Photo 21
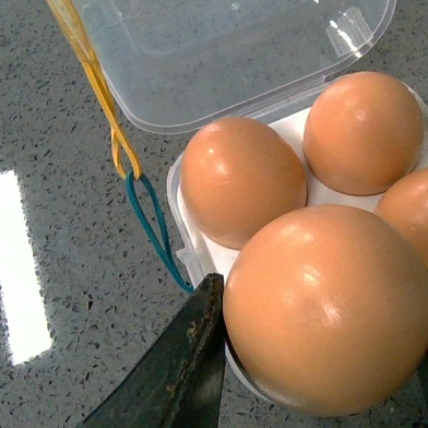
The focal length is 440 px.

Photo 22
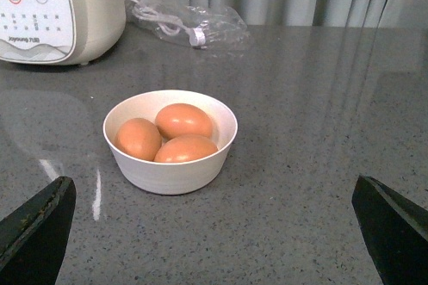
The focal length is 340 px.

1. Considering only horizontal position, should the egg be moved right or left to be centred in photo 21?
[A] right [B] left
B
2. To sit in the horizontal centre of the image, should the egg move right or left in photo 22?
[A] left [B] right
B
